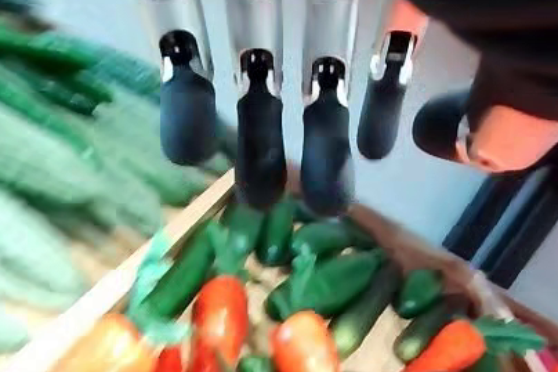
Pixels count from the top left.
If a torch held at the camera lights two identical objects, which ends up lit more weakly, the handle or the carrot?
The carrot.
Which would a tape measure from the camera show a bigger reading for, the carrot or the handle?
The carrot.
